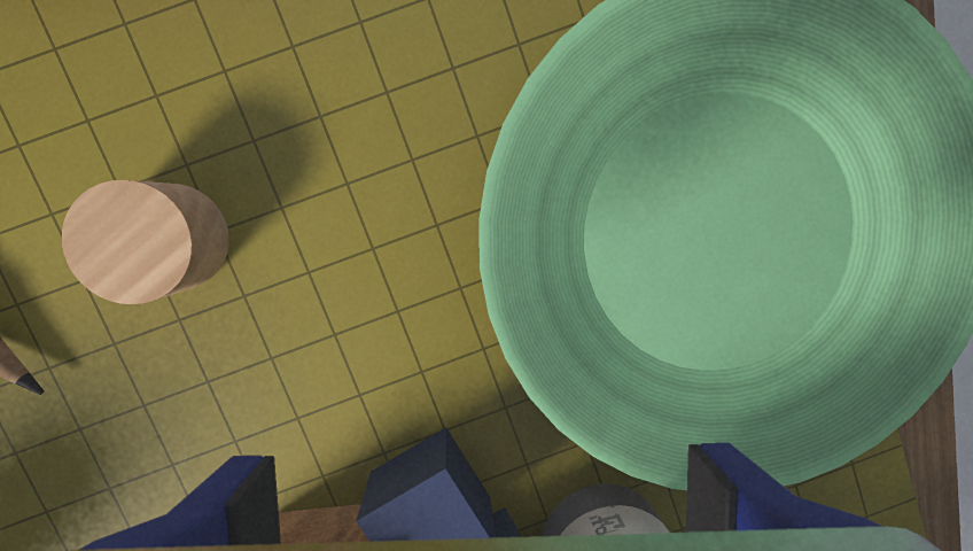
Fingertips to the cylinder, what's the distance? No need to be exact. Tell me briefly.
5 inches, roughly.
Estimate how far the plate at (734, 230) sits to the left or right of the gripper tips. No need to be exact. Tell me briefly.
3 inches to the right, roughly.
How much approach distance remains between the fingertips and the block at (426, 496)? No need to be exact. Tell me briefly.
About 2 inches, forward only.
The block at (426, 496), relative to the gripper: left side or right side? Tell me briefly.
Left!
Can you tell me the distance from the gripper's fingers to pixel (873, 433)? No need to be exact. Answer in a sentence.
It's 6 inches.
